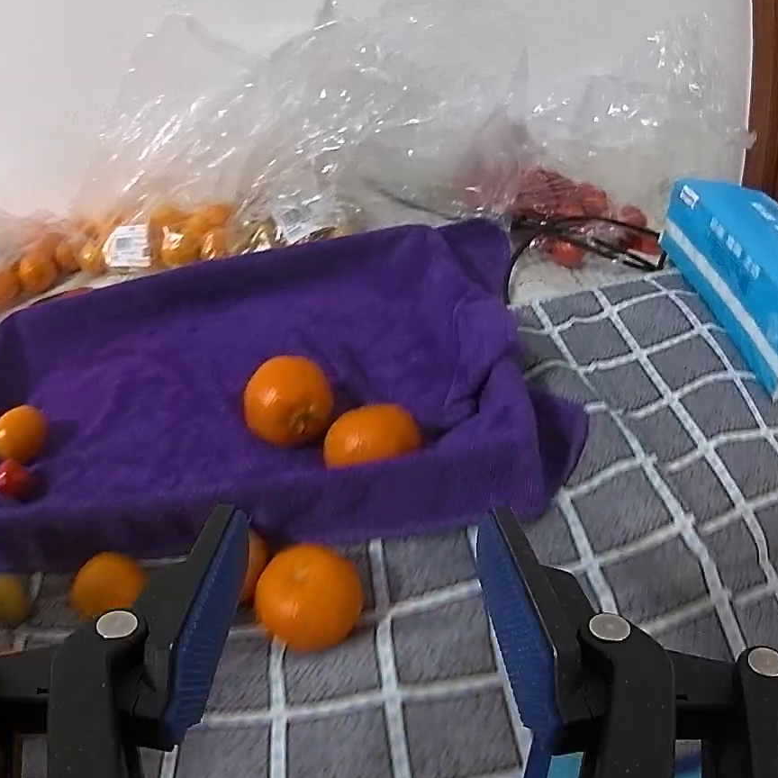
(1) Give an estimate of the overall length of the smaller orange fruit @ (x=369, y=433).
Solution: 1.6in
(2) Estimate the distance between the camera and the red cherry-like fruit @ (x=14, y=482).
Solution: 10.0in
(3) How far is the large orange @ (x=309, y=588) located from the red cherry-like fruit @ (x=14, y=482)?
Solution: 7.1in
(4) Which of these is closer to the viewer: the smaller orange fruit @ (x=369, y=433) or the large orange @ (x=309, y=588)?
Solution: The large orange
